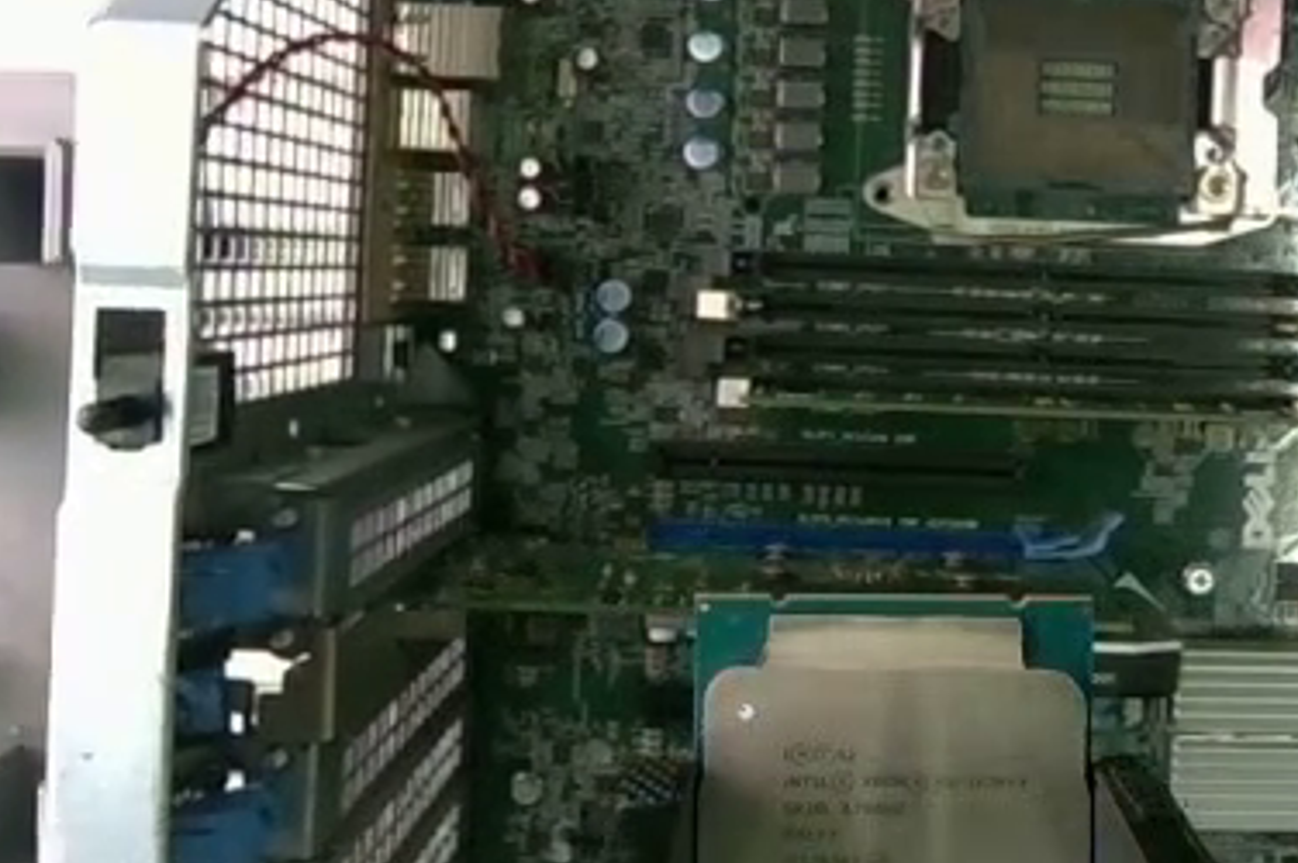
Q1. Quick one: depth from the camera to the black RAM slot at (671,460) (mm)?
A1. 335 mm

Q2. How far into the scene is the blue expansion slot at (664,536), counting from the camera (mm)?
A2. 332 mm

